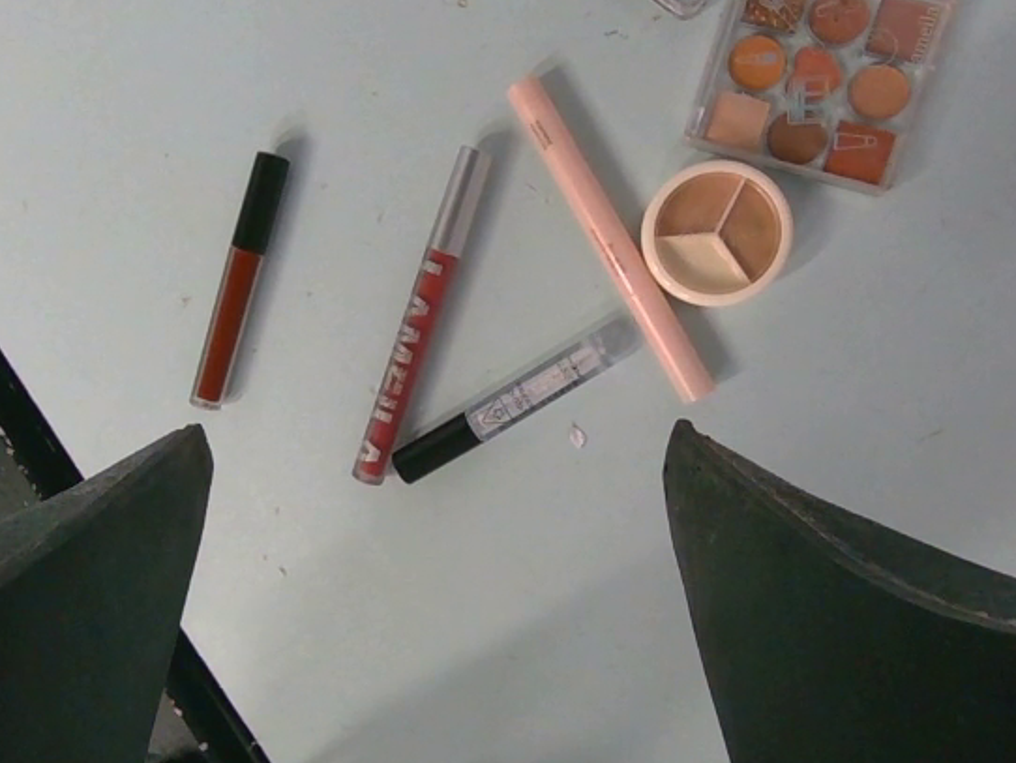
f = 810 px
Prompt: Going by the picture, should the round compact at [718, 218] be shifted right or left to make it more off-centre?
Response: right

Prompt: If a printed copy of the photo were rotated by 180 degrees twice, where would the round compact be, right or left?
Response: right

